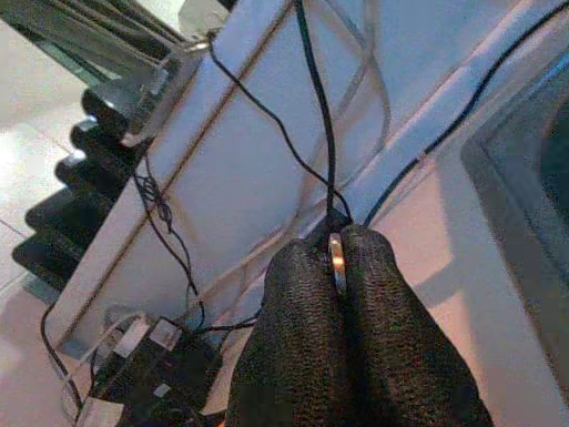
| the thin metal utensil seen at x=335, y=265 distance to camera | 0.085 m |
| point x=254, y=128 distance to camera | 0.456 m |
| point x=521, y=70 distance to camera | 0.365 m |
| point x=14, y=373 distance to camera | 0.627 m |
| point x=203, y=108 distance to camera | 0.450 m |
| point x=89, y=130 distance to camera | 0.567 m |
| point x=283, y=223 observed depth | 0.501 m |
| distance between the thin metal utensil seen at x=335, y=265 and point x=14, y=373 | 0.703 m |
